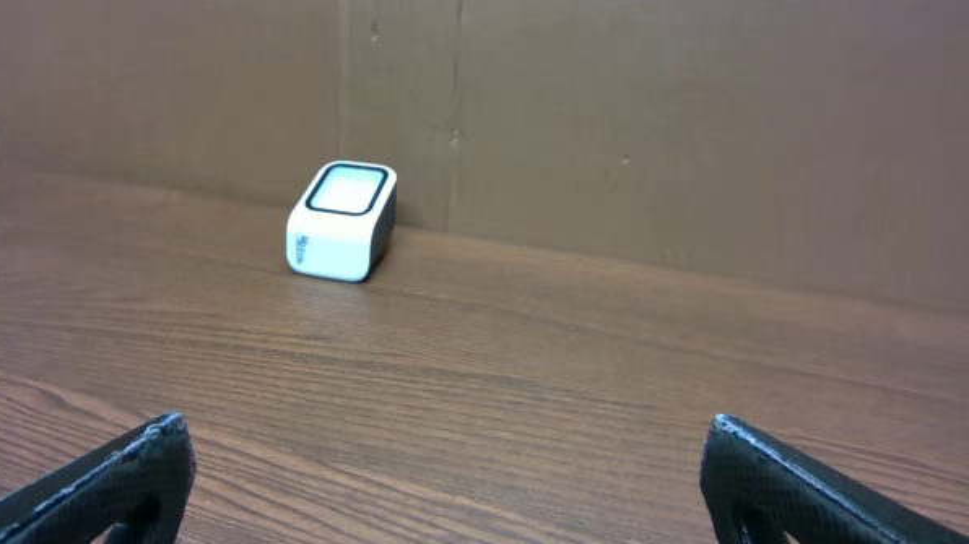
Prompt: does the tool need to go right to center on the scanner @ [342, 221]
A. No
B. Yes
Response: A

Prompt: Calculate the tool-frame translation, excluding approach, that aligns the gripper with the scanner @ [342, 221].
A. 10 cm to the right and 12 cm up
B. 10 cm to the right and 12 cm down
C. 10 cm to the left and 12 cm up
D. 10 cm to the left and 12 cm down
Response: D

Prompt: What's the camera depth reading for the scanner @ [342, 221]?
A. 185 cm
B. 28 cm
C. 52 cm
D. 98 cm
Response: C

